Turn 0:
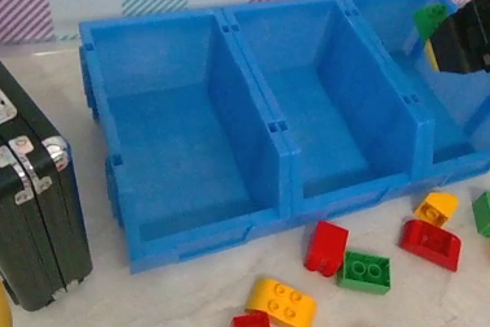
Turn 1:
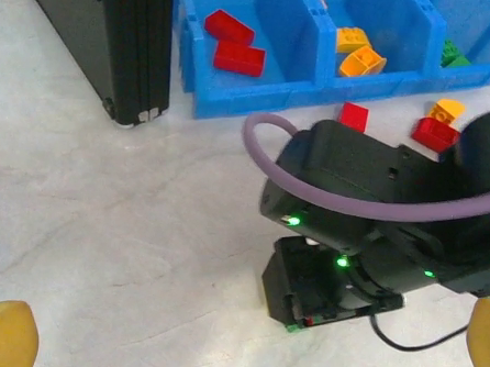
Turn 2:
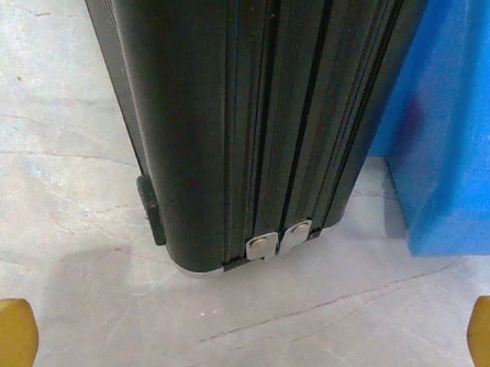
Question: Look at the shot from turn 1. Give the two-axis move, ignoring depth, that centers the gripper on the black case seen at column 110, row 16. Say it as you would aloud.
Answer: Left by eleven centimetres, up by two centimetres.

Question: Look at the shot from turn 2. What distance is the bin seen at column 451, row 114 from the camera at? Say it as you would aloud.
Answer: Twelve centimetres.

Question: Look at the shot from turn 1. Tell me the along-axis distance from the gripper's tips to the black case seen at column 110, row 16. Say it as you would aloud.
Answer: Thirty centimetres.

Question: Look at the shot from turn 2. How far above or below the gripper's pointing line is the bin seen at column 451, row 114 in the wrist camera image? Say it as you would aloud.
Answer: Up by three centimetres.

